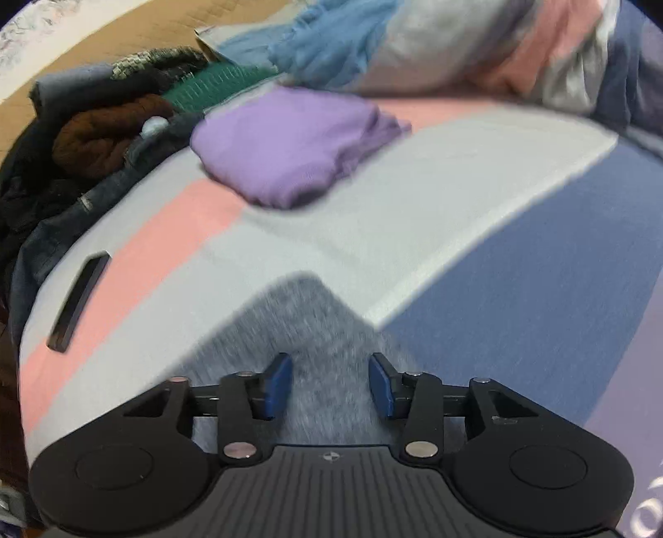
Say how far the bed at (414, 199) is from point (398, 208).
0.023 m.
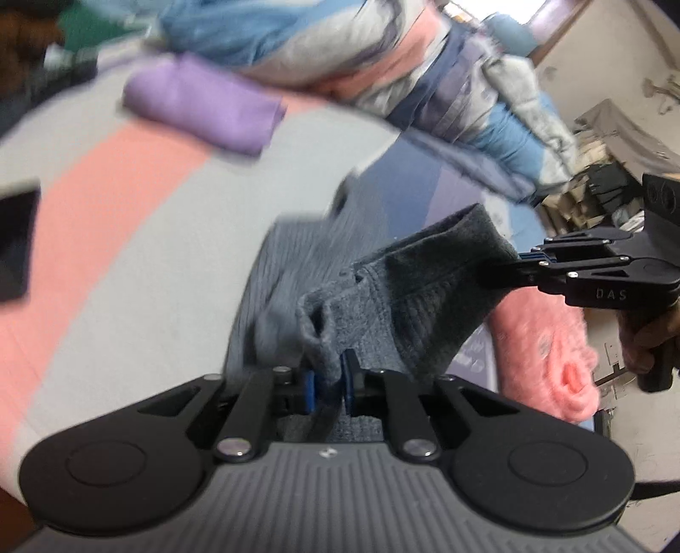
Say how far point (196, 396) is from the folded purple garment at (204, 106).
0.475 m.
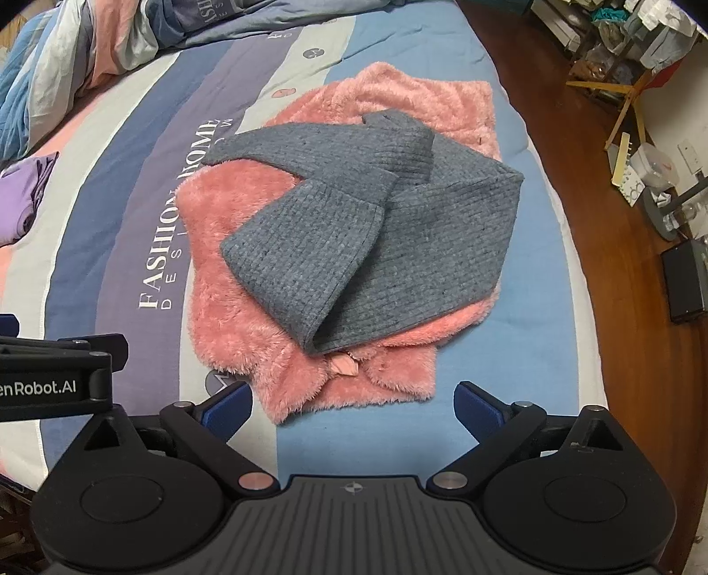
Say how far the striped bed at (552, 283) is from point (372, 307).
0.274 m.
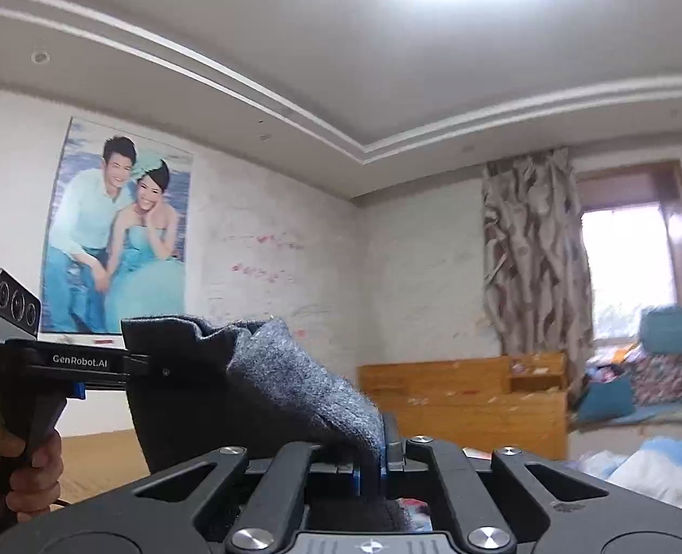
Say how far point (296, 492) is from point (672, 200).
3.362 m.
